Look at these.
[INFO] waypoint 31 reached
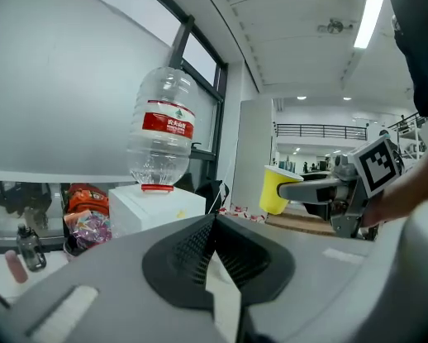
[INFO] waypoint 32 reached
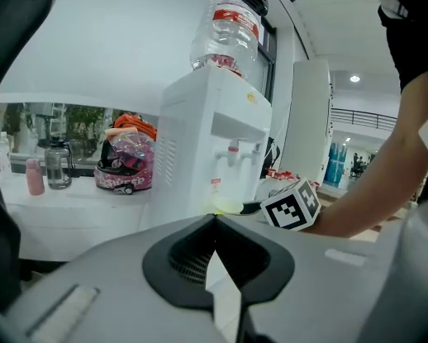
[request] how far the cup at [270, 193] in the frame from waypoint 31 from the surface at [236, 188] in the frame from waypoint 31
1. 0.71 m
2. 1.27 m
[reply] 2
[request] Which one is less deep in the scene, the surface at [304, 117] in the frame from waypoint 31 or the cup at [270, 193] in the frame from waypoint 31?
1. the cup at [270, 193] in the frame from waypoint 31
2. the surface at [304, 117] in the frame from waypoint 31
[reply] 1
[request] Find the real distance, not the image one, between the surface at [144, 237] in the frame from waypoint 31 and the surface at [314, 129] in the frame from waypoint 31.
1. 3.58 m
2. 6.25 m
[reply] 2
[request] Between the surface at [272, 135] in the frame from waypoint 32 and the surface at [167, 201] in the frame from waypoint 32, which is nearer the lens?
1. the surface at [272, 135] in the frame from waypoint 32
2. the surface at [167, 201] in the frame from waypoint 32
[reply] 2
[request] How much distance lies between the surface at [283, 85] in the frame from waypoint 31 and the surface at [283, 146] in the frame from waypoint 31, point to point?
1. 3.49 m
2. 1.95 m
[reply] 1
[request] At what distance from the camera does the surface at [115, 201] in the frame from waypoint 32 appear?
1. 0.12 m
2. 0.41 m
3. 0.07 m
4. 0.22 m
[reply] 2
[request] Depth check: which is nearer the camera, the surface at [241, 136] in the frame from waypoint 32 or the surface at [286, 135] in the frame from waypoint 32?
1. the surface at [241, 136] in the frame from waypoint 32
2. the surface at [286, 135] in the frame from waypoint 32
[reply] 1
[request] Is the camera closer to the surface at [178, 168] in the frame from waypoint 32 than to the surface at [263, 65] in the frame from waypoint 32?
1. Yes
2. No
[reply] 1
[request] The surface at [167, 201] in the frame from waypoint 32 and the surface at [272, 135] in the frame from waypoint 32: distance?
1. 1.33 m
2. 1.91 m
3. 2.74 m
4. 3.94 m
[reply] 1
